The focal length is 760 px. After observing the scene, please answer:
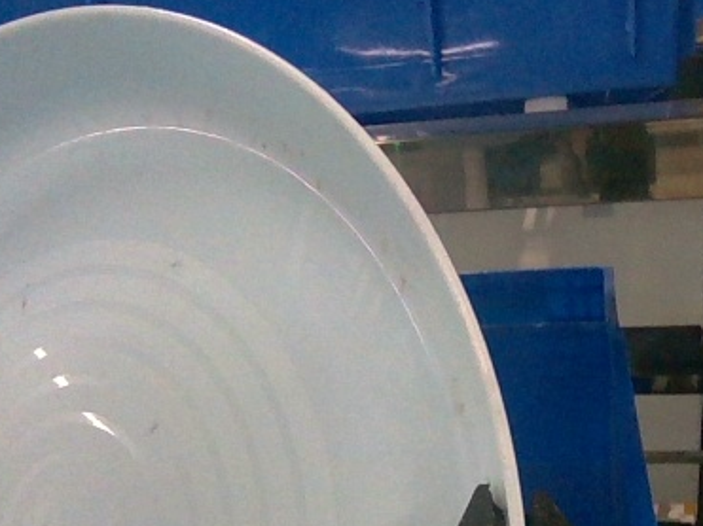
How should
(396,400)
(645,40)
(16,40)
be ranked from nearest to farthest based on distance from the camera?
(396,400) → (16,40) → (645,40)

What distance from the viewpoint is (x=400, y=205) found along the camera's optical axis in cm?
9.6

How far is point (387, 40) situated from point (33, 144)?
0.935 ft

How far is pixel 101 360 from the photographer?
14.1cm

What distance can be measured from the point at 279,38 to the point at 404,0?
0.069 metres

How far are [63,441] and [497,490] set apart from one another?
0.088 m

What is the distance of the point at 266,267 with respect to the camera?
12.6cm

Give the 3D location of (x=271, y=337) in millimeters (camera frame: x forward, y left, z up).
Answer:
(124, 13, -12)

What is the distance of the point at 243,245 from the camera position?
0.129 m

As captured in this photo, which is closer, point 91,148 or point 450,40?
point 91,148

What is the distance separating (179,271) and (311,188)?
32mm

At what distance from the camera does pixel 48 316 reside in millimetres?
151

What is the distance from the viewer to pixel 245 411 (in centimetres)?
12.5

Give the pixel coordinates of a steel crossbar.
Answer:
(671, 154)

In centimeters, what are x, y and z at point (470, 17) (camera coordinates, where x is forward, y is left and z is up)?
(39.8, -6.1, 12.5)

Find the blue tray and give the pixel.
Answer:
[556,419]

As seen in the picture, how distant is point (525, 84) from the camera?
40.0cm

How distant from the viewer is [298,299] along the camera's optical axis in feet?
0.399

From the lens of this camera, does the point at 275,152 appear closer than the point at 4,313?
Yes
